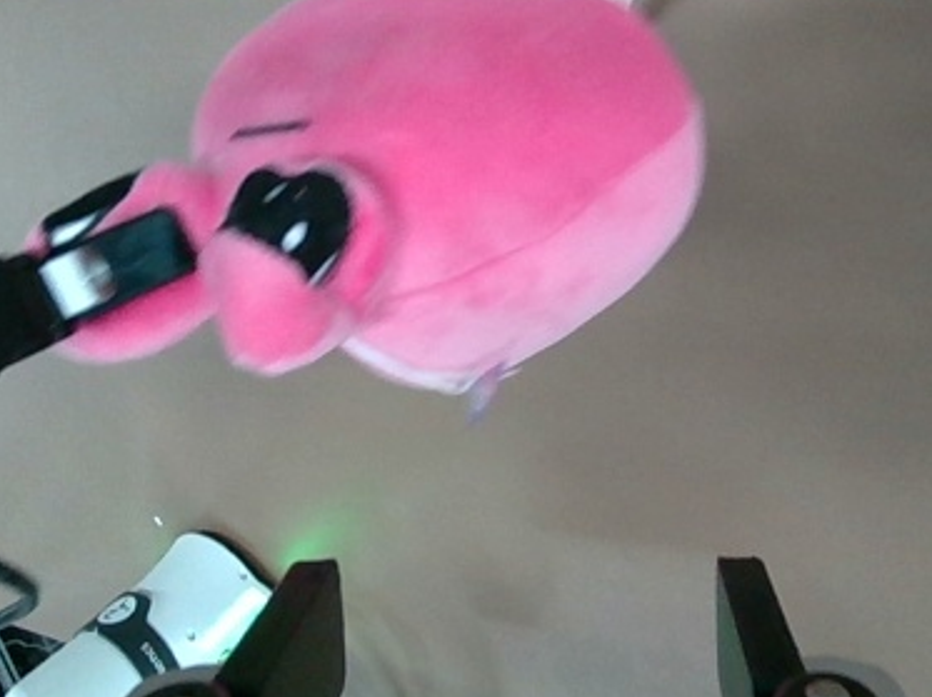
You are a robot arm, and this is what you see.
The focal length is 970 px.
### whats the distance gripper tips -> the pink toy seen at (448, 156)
15.8 centimetres

